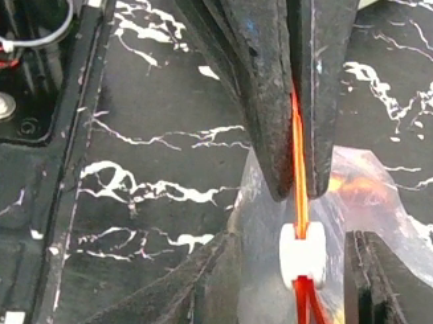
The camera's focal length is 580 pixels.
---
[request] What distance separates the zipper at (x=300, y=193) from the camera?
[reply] 13.8 cm
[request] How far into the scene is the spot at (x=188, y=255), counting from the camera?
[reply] 12.3 cm
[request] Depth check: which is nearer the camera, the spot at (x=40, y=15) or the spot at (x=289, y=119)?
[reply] The spot at (x=289, y=119)
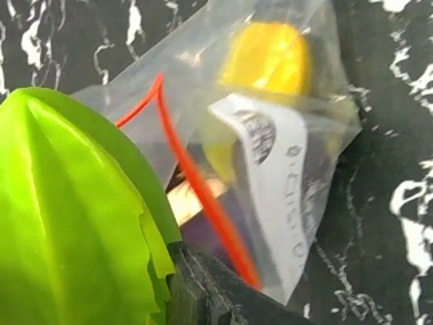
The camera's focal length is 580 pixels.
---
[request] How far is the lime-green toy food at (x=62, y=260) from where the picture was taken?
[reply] 12.2 cm
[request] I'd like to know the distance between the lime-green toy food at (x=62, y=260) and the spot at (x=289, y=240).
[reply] 13.5 cm
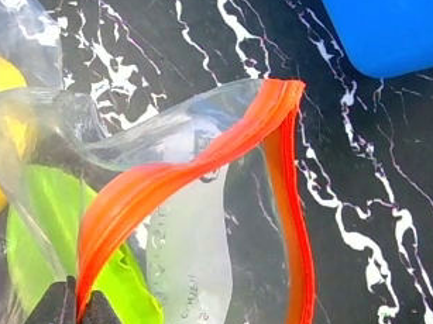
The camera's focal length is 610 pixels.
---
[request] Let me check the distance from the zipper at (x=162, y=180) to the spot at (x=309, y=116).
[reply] 32.6 cm
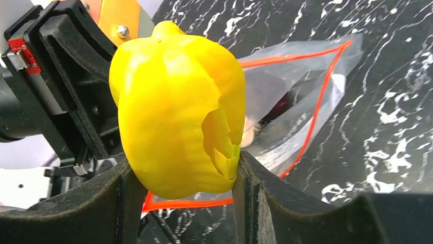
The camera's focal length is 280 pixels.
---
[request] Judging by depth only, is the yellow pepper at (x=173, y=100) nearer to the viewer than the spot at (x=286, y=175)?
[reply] Yes
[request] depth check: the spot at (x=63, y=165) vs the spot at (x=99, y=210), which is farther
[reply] The spot at (x=63, y=165)
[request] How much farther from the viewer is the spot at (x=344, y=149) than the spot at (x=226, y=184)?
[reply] 22.5 cm
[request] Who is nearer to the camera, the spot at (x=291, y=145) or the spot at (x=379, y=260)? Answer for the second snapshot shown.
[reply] The spot at (x=291, y=145)
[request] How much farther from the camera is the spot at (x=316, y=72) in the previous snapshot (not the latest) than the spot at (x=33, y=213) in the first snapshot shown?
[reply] 7.2 cm
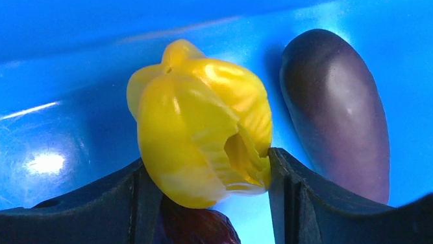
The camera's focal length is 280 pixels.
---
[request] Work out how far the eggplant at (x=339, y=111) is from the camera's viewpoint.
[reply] 13.6 cm
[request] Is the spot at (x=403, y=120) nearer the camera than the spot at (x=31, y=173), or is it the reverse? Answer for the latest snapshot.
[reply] The spot at (x=31, y=173)
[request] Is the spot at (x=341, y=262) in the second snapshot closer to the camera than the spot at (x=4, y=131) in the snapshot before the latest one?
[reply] No
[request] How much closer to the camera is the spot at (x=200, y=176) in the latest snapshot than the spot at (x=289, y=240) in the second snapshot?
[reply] 13.2 cm
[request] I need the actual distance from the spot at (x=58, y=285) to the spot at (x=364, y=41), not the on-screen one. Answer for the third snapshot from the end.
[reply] 36.1 cm
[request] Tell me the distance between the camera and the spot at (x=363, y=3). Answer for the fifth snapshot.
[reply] 16.8 cm
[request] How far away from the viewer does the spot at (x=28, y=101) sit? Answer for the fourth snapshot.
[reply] 14.9 cm
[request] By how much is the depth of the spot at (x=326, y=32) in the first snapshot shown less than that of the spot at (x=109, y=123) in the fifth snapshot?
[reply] 2.2 cm
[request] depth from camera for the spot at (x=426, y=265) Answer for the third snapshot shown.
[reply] 48.1 cm
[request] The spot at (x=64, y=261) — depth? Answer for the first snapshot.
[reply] 38.4 cm
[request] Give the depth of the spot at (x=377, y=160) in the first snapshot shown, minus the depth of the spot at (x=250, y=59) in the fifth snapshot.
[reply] 27.5 cm
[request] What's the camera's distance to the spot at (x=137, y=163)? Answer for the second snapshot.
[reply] 13.6 cm
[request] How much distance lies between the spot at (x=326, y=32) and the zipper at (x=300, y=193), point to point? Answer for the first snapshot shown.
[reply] 3.9 cm
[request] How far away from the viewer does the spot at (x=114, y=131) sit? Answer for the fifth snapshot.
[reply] 14.8 cm
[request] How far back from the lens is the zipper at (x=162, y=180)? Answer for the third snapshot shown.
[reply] 14.0 cm
